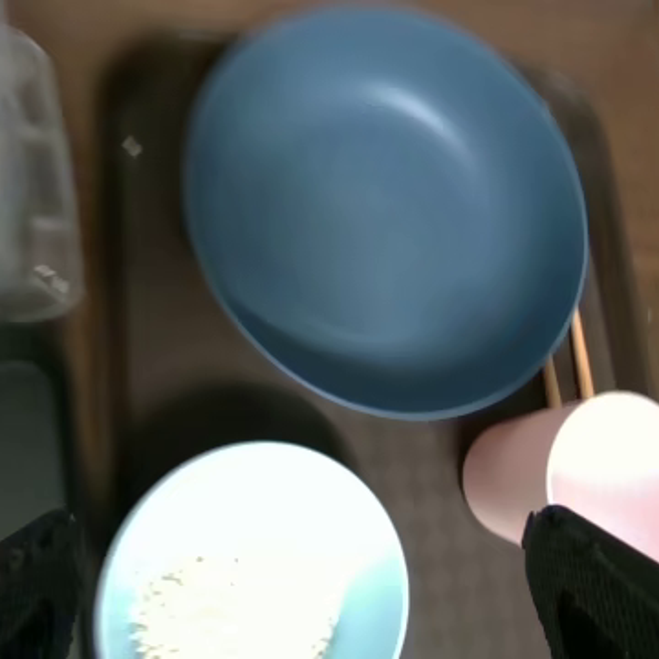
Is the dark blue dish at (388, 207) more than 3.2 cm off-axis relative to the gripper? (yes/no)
Yes

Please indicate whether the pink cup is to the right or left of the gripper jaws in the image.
Right

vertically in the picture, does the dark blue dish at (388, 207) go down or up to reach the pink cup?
Down

